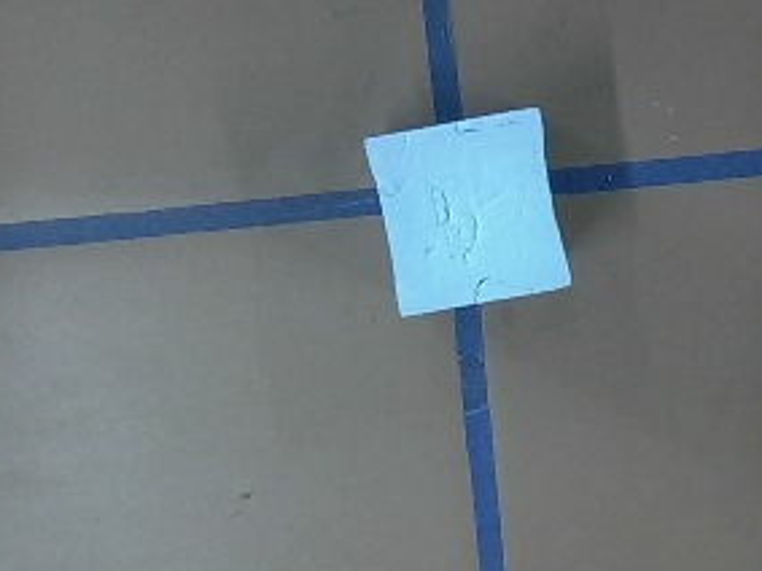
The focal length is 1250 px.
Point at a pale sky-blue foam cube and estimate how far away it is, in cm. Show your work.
Position in the image: (467, 200)
Edge pixels: (452, 125), (484, 299)
Apparent size = sqrt((484 - 452)^2 + (299 - 125)^2) = 177 px
Physical size: about 5.8 cm
Distance from the camera = focal length * physical size / apparent size = 1250 * 5.8 / 177 = 41.0 cm
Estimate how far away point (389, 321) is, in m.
0.48
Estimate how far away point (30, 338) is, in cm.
47.4
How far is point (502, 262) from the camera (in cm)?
41.6
